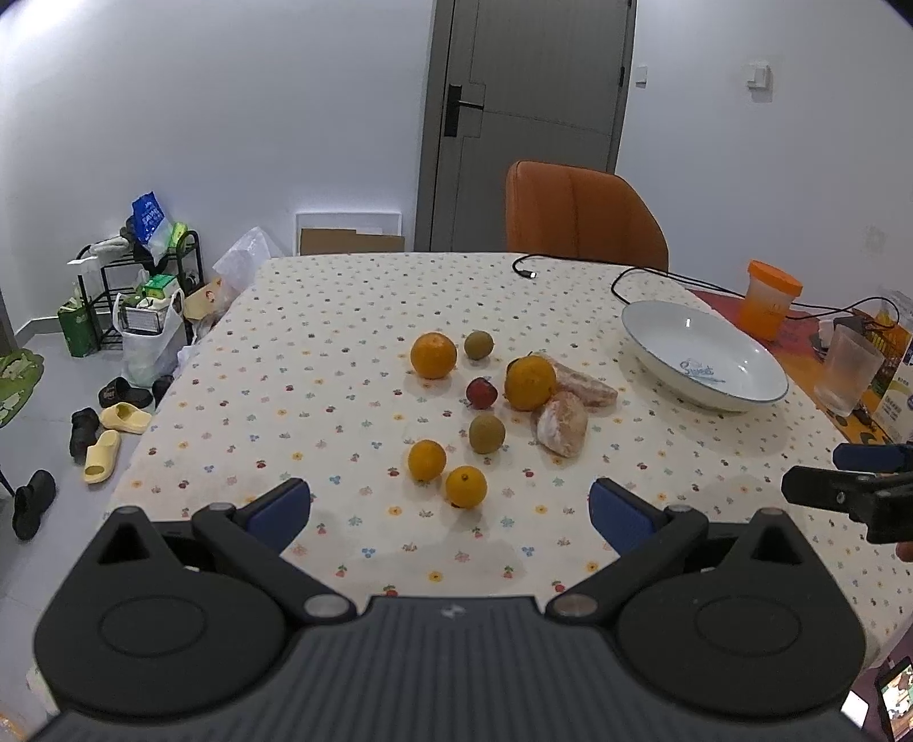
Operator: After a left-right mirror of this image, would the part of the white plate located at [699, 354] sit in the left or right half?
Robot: Left
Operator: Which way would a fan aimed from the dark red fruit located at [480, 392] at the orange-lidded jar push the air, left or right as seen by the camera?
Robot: Right
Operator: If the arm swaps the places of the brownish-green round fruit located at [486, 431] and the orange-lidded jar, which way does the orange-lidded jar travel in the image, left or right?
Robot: Left
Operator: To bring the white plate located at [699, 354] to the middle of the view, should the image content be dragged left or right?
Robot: Left
